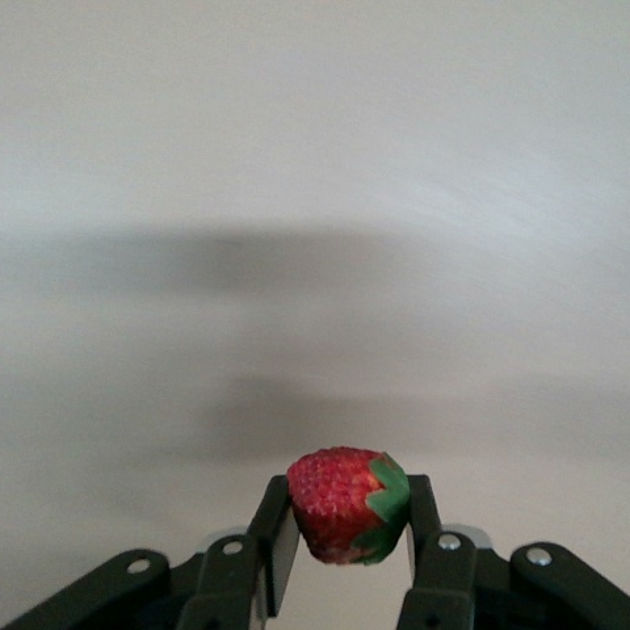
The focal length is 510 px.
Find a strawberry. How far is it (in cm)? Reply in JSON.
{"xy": [345, 504], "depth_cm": 13.5}
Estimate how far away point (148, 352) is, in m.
0.245
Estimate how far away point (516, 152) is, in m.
0.229
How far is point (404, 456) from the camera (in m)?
0.257
